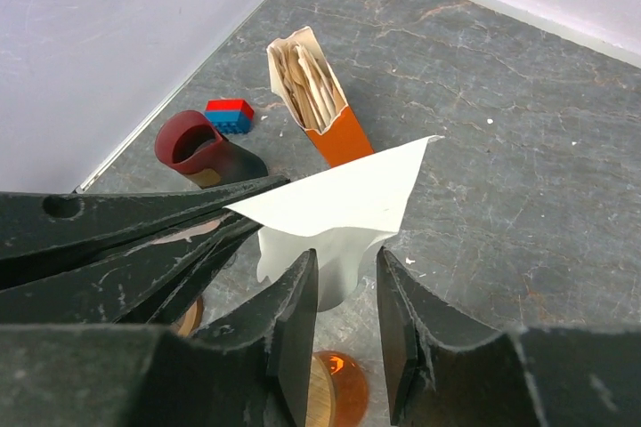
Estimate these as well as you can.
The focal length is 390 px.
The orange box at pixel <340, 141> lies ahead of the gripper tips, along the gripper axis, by 9.8 inches.
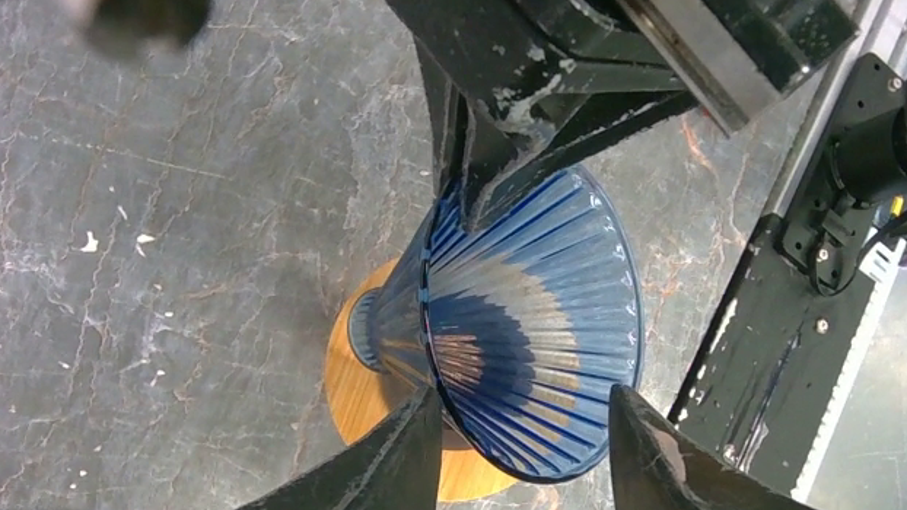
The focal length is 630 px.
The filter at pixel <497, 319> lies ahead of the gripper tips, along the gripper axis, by 2.2 inches.
